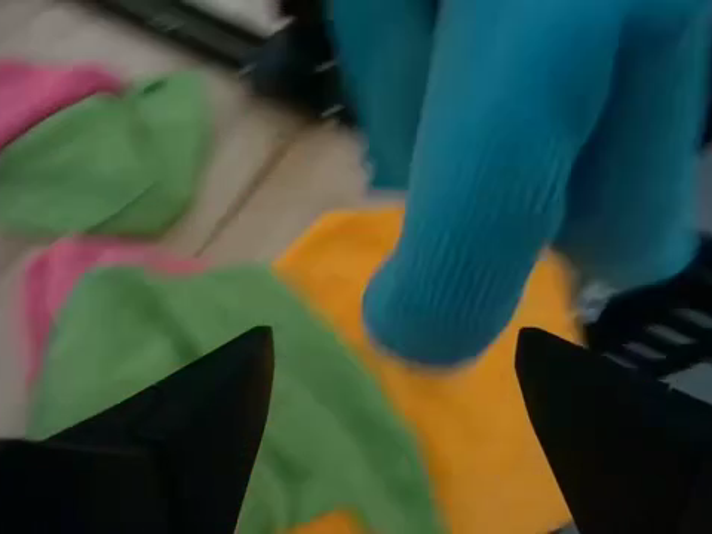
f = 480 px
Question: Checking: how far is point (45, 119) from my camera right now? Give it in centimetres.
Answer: 42.3 cm

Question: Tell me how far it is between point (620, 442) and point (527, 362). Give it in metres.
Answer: 0.030 m

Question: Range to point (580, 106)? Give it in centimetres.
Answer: 8.0 cm

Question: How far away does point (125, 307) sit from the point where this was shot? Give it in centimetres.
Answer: 33.3 cm

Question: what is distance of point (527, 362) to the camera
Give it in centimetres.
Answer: 10.1 cm

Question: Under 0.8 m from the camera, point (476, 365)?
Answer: yes

